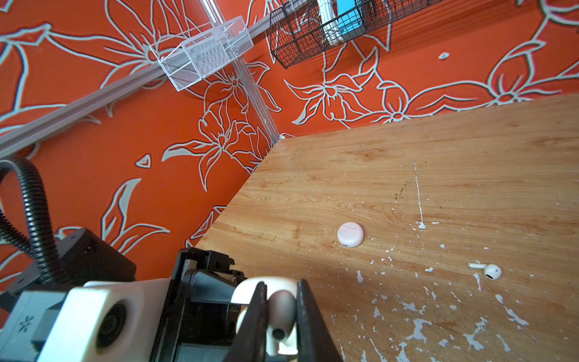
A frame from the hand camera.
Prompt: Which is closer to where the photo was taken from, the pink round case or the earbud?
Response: That would be the earbud.

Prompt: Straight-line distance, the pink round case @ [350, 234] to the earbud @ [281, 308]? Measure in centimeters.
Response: Roughly 34.3 cm in a straight line.

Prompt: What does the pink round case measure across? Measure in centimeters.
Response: Roughly 5.0 cm.

